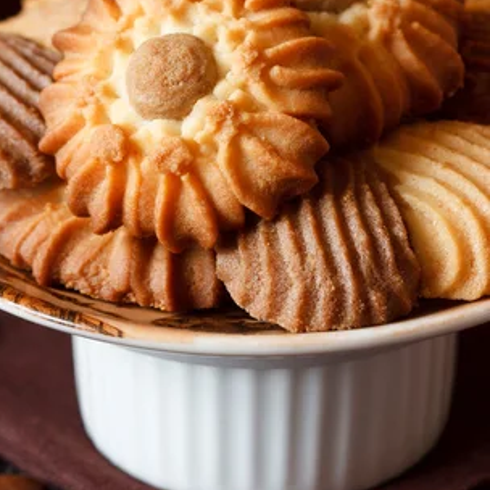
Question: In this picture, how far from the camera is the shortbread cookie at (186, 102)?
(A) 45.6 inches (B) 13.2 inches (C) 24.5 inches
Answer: B

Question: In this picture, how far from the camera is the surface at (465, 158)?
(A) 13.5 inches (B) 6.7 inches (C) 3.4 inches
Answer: A

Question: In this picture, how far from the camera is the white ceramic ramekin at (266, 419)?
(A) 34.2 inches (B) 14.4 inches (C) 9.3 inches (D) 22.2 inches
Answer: B

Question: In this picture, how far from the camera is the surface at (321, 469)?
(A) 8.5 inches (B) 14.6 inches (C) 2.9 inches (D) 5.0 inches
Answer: B

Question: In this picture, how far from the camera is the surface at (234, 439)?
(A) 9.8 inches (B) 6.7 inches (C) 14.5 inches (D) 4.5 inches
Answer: C

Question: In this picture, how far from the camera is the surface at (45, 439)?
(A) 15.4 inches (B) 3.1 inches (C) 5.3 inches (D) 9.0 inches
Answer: A

